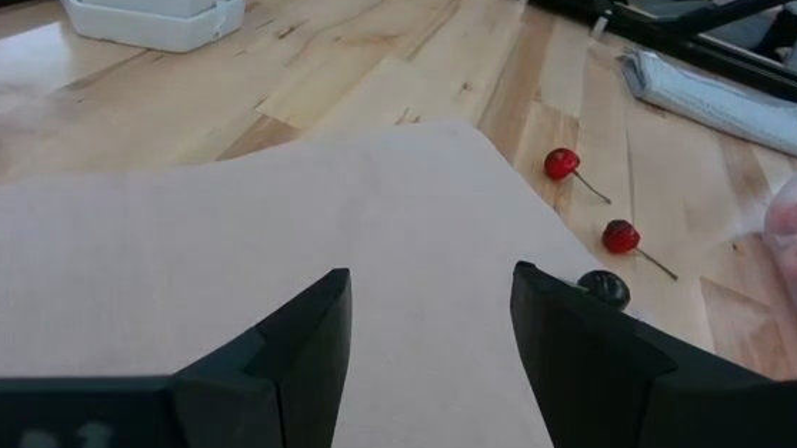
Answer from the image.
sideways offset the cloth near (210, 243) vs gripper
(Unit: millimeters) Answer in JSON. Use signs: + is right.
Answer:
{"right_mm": -93}
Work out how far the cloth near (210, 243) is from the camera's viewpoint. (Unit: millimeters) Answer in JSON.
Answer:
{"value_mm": 217}
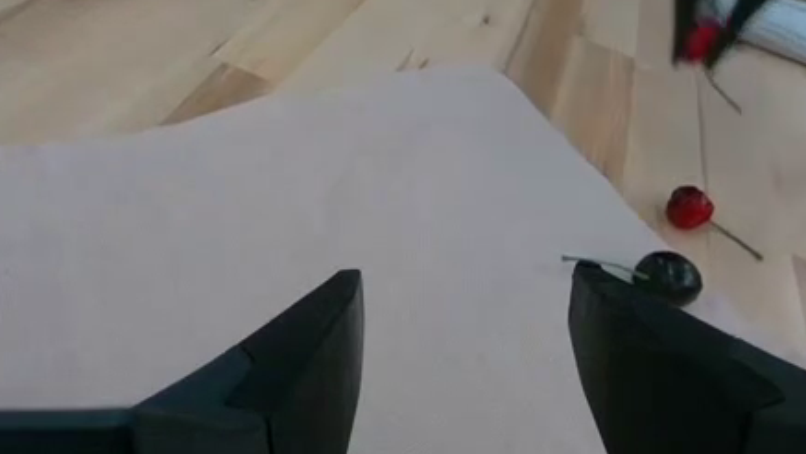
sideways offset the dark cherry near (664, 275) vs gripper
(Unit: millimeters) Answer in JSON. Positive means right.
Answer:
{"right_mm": 91}
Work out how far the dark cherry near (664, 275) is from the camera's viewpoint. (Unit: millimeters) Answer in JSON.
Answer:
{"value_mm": 237}
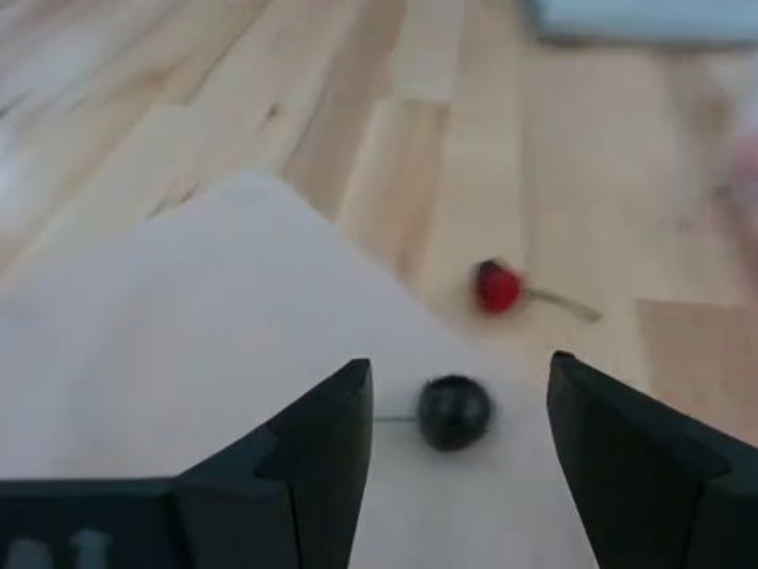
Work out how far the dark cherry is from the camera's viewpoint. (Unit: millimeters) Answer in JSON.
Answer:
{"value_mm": 160}
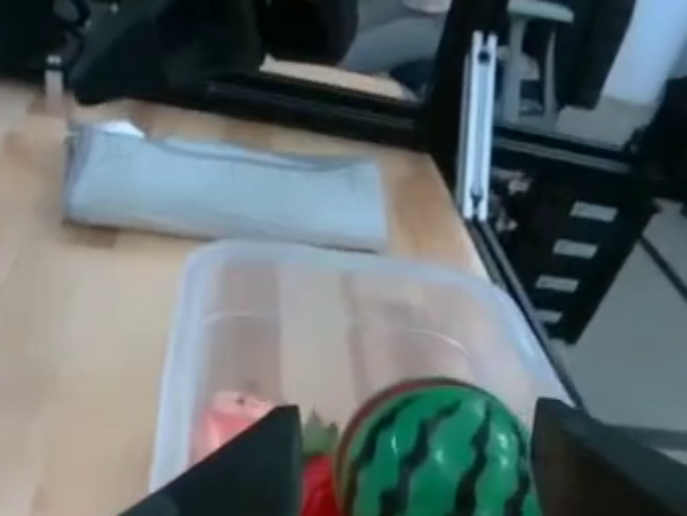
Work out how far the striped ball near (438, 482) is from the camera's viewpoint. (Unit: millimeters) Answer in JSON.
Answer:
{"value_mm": 175}
